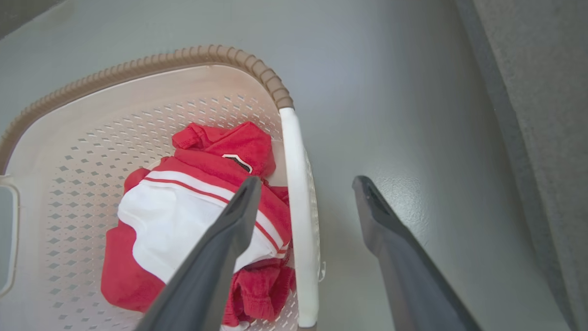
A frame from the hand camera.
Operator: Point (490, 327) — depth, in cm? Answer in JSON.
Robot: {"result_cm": 20}
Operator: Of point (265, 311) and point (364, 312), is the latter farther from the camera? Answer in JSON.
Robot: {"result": true}
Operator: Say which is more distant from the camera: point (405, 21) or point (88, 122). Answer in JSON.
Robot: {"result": "point (405, 21)"}
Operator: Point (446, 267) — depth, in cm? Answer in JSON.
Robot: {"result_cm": 22}
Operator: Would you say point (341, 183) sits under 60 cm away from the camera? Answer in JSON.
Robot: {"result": true}
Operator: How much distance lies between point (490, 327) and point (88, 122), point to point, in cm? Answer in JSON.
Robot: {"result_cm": 41}
